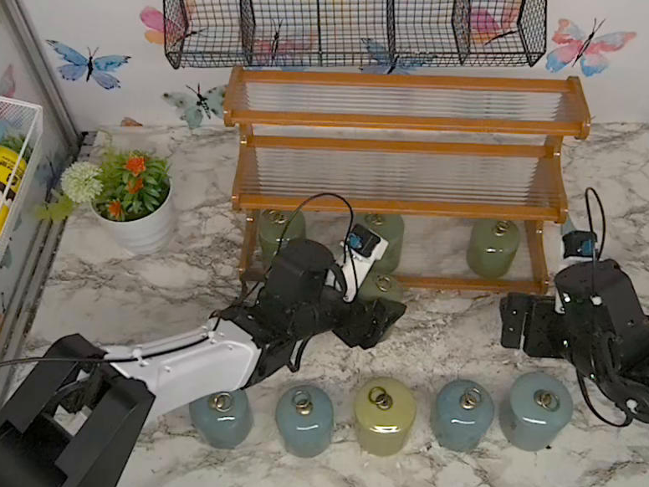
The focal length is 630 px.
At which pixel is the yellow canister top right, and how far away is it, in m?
(385, 412), 0.805 m
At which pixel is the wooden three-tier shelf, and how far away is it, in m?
(457, 181), 1.165 m
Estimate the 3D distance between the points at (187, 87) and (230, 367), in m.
0.692
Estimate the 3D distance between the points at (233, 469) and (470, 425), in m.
0.320
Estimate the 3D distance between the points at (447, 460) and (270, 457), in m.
0.239
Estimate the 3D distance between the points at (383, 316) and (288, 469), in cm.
25.5
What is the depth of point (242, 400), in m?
0.833
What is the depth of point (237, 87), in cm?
89.2
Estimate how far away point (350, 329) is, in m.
0.795
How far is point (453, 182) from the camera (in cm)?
115.8
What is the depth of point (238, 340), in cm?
63.2
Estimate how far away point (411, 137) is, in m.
1.236
